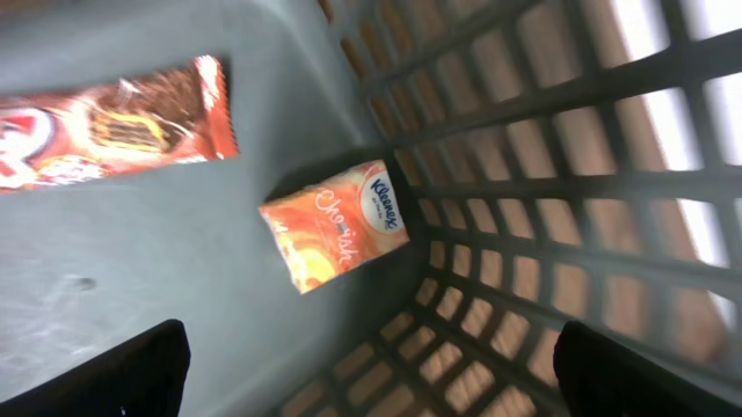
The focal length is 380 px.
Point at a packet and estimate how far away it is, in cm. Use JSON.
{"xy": [336, 224], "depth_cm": 21.1}
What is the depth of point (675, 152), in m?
0.11
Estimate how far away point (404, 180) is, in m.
0.24
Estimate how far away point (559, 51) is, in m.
0.12
